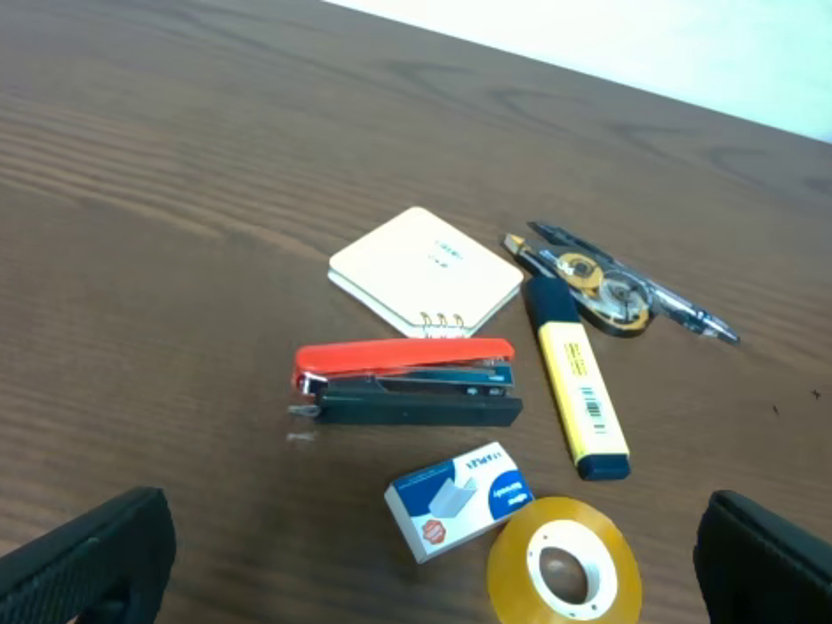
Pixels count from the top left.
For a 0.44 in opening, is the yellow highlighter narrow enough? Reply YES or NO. NO.
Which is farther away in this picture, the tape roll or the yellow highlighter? The more distant is the yellow highlighter.
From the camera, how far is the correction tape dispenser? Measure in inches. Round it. Around 13 in.
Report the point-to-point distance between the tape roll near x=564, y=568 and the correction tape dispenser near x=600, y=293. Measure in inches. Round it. I get 6 in.
